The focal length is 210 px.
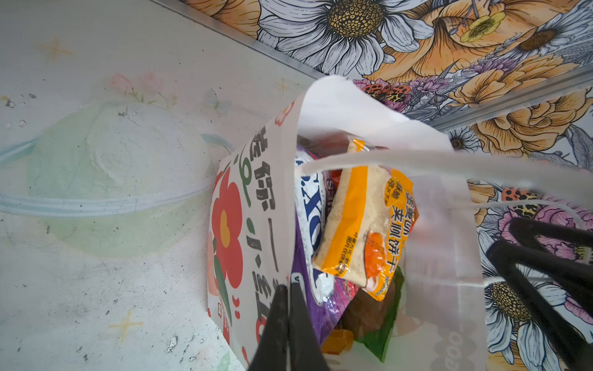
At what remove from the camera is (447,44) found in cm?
44.6

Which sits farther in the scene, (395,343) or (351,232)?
(395,343)

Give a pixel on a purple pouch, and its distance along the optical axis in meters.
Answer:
(308, 205), 0.134 meters

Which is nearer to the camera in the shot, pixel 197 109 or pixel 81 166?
pixel 81 166

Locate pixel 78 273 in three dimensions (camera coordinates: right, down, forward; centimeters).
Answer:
(-23.7, 10.0, 23.4)

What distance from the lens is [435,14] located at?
383mm

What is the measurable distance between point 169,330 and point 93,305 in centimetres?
8.8

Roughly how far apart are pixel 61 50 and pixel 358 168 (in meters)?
0.378

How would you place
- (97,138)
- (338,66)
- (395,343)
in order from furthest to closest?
(338,66) > (97,138) > (395,343)

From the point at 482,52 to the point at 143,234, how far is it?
0.731m

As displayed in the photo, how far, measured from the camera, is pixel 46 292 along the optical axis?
0.220 m

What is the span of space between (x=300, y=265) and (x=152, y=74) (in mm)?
338

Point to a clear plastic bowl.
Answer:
[111, 179]

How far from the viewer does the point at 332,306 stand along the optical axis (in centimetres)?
13.4

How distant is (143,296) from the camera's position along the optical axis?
261 mm

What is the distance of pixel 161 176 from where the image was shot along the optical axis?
292 millimetres

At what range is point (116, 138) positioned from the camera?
273 mm

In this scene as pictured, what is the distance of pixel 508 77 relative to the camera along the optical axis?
54.3cm

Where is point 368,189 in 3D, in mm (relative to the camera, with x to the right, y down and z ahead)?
(56, 7, 146)
